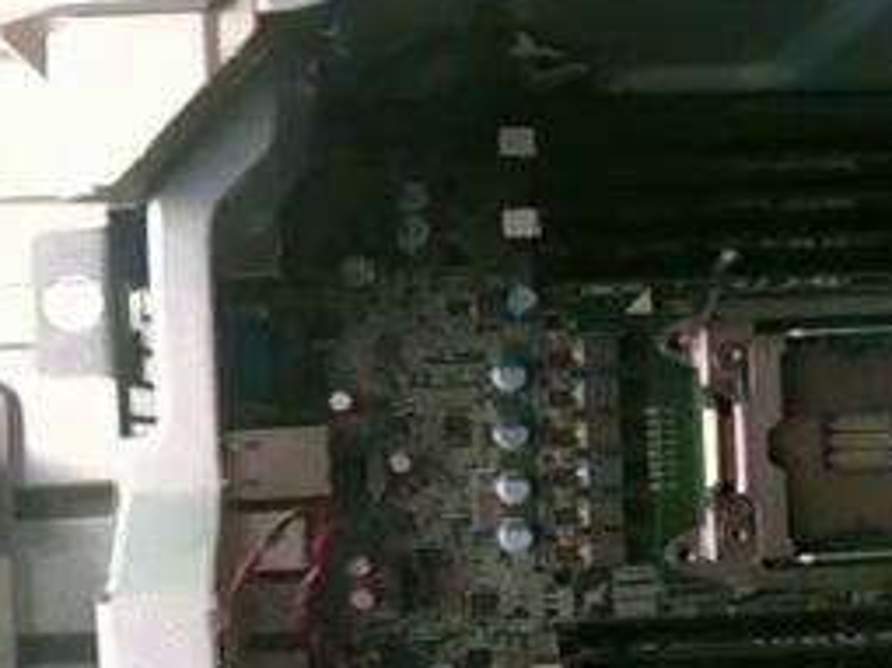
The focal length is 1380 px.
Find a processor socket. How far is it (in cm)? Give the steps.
Location: (862, 417)
Edge pixels: (850, 295), (860, 581)
Apparent size = sqrt((860 - 850)**2 + (581 - 295)**2) = 286 px
Actual size ~ 7.5 cm
Depth = focal length * actual size / apparent size = 1380 * 7.5 / 286 = 36.2 cm
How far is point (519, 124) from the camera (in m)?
0.347
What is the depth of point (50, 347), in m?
0.222
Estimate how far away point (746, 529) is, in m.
0.358
